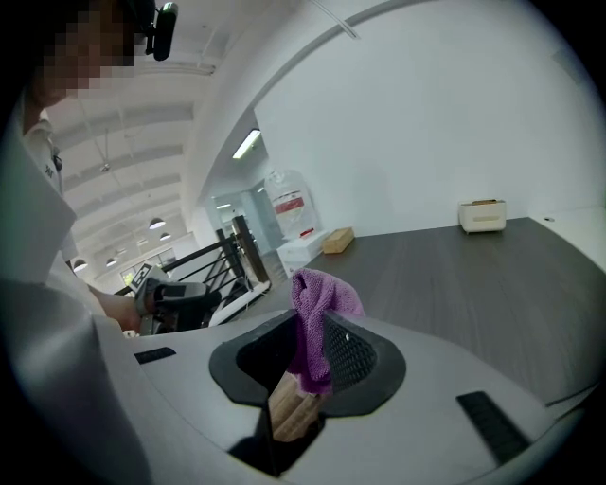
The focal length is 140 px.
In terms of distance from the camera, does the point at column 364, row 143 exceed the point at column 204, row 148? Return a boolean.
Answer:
false
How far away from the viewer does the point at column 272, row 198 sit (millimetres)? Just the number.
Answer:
864
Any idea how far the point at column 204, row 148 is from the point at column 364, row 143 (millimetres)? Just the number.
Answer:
2493
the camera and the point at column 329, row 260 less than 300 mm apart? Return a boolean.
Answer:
false
